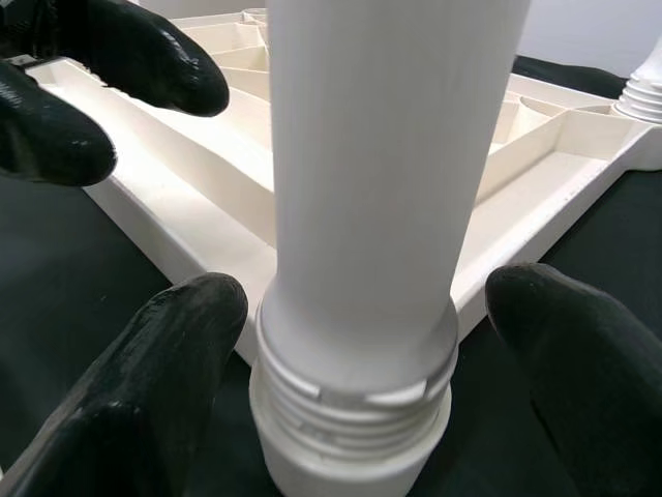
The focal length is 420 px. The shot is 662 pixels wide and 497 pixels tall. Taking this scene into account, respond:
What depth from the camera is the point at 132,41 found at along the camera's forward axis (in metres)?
0.148

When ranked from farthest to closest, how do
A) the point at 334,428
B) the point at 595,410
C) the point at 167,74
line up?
1. the point at 167,74
2. the point at 334,428
3. the point at 595,410

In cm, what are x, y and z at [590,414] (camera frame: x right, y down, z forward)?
(4.1, 2.7, 6.6)

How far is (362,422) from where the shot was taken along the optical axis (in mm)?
91

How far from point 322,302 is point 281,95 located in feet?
0.129

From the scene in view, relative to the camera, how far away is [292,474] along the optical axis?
0.352 feet

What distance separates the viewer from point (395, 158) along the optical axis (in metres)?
0.063

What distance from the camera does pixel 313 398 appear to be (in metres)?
0.088

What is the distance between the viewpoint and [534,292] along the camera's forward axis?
8.3cm

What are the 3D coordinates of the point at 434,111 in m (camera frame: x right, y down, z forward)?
(0.015, -0.019, 0.061)

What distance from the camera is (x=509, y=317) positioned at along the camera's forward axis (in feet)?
0.293

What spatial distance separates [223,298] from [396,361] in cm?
3.8

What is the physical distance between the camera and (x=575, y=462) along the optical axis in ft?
0.227

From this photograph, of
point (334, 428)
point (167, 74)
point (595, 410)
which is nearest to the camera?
point (595, 410)

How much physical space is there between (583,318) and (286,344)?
5.7 cm

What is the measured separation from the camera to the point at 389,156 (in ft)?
0.207

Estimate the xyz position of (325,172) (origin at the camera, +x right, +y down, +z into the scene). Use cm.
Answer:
(-0.1, -1.1, 6.6)

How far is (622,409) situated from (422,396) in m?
0.043

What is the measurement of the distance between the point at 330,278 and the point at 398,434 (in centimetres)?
4.6

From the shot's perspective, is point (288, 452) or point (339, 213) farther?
point (288, 452)

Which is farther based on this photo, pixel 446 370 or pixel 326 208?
pixel 446 370

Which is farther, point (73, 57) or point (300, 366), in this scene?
point (73, 57)

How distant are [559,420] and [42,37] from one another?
0.185 m
